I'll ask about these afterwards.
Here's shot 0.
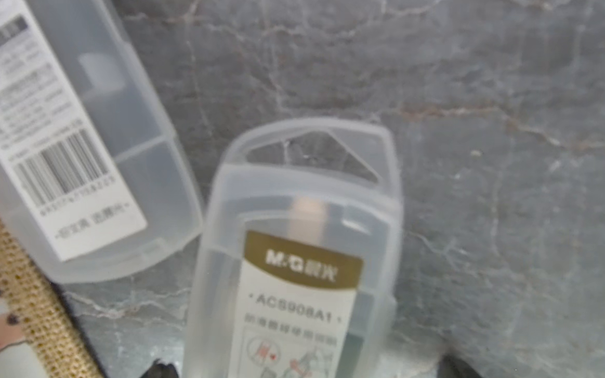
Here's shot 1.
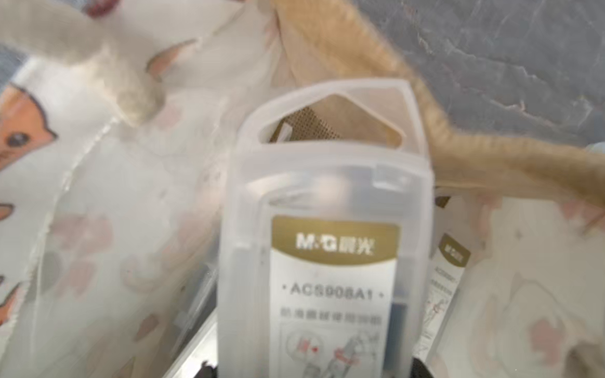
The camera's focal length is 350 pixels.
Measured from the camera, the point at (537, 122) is 0.210 metres away.
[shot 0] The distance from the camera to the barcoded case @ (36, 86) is 0.069 metres.
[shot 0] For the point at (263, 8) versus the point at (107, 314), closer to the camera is the point at (263, 8).
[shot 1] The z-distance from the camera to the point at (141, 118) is 0.089 metres.
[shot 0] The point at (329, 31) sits 0.073 metres from the camera.
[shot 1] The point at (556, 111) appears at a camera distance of 0.209 metres.
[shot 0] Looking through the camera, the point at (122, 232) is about 0.076 metres away.
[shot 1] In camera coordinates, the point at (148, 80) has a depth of 0.085 metres.
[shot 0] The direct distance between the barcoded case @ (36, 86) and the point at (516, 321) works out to 0.119 metres.
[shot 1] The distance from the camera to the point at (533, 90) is 0.209 metres.
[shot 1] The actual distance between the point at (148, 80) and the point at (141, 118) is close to 0.009 metres.
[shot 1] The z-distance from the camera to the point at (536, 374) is 0.115 metres.
